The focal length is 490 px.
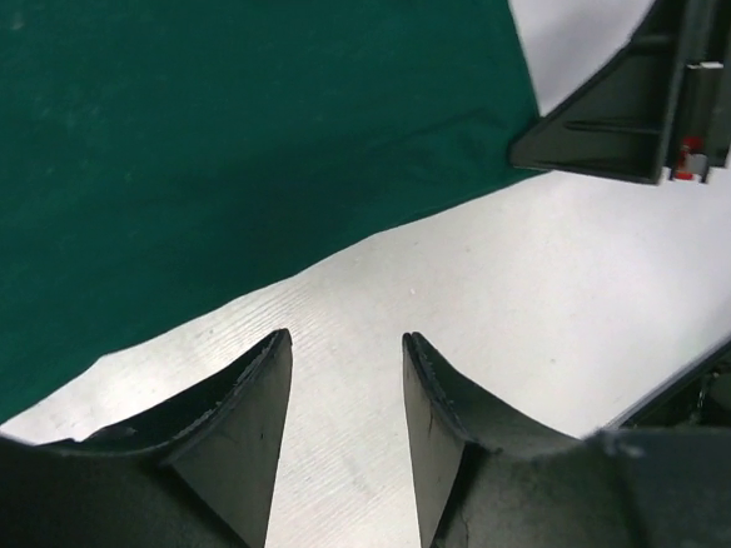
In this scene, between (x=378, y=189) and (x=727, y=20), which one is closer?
(x=727, y=20)

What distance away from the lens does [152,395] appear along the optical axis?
0.317 metres

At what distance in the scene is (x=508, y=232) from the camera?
1.237ft

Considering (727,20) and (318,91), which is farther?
(318,91)

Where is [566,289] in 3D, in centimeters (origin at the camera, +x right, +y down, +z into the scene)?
(16.5, 1.3, 40.4)

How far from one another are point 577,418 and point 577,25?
1.056 ft

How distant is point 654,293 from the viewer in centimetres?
43.6

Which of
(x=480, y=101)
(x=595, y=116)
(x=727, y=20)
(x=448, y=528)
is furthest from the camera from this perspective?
(x=480, y=101)

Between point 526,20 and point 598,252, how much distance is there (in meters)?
0.189

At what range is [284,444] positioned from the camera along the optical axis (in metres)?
0.351

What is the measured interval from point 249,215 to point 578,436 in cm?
35.1

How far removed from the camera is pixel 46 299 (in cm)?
25.6

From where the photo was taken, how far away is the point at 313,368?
0.348 meters

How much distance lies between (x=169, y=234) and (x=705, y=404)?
0.494 m

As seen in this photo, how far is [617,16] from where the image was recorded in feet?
1.223

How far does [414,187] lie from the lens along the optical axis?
12.40 inches

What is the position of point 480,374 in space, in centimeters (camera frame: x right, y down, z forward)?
(9.2, 8.1, 39.2)

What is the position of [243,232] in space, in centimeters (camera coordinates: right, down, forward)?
(-7.2, -2.5, 29.3)

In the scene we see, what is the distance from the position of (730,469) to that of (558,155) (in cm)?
25.8

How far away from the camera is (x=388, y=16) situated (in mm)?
276

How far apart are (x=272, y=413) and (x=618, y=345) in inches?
15.75

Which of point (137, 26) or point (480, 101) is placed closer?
point (137, 26)

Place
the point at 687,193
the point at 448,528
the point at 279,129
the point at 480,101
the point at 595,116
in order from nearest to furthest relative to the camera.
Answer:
1. the point at 448,528
2. the point at 595,116
3. the point at 279,129
4. the point at 480,101
5. the point at 687,193
